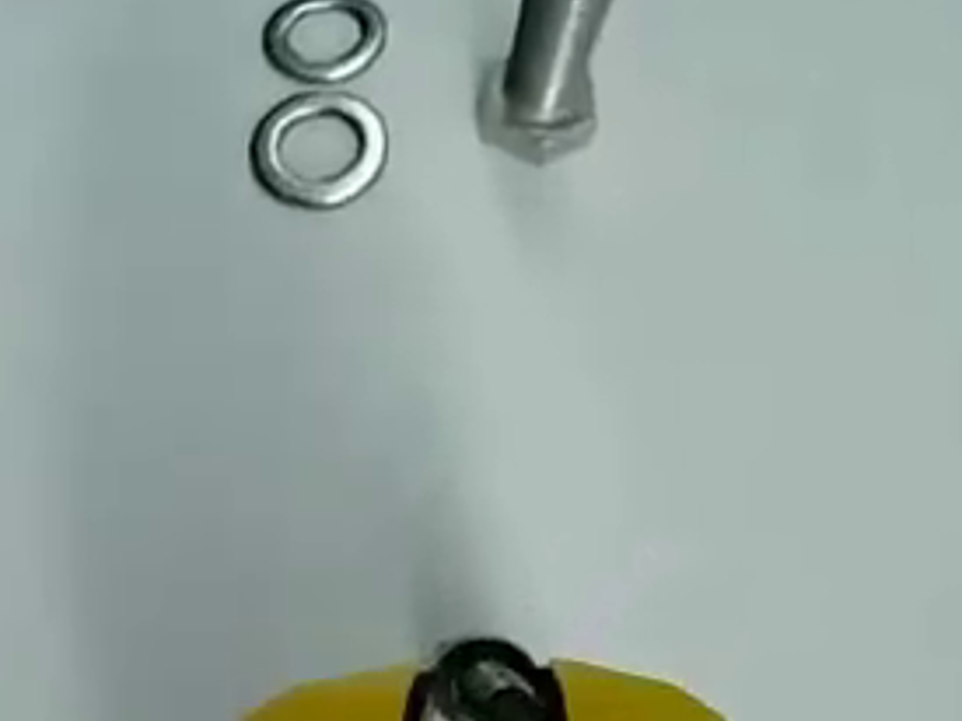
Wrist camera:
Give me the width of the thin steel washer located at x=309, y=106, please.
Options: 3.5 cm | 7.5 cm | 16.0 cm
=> 3.5 cm
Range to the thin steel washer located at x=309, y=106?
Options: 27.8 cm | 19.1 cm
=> 19.1 cm
